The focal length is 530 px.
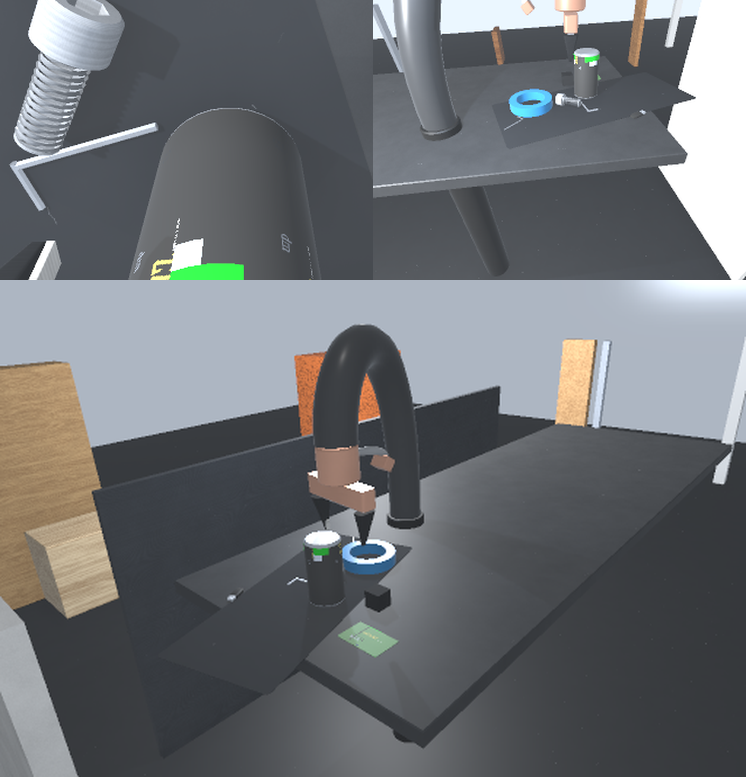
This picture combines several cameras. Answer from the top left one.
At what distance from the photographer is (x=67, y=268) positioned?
29.1 cm

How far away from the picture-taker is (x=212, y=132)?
21.4 cm

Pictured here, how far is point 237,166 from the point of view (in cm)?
18.9

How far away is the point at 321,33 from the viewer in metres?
0.22

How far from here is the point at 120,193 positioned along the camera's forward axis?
26.4cm

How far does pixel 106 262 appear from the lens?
0.941 ft

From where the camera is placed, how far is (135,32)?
0.23m

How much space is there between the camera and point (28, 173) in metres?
0.26
